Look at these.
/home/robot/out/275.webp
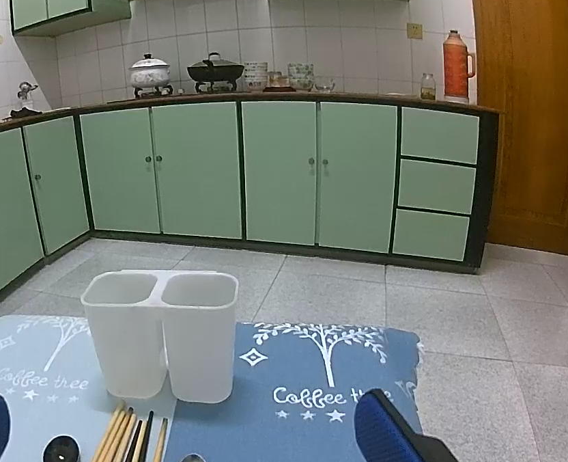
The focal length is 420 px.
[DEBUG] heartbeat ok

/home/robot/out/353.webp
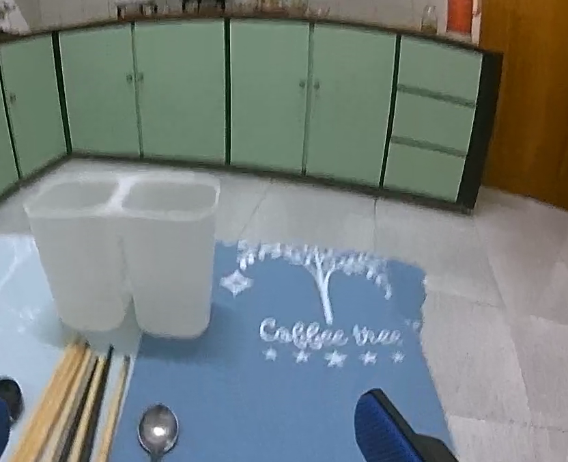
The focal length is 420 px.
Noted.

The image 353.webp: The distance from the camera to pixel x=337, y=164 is 1.93 m.
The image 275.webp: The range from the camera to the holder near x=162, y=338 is 0.40 m.
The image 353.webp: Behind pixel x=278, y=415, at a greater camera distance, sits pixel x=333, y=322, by 0.10 m.
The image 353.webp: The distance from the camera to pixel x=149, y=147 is 2.06 m.
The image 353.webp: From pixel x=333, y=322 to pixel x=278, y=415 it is 0.12 m.
